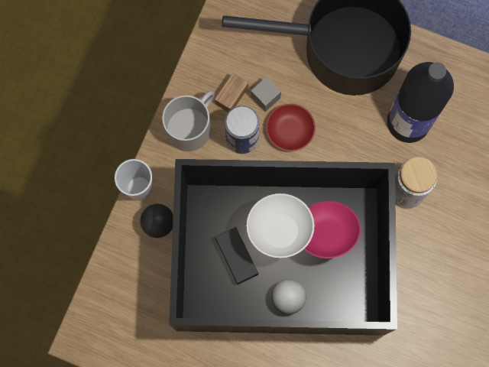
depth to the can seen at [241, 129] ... 1.82 metres
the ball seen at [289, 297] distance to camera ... 1.80 metres
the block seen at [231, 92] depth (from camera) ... 1.93 metres
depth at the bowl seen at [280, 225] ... 1.81 metres
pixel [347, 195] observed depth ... 1.91 metres
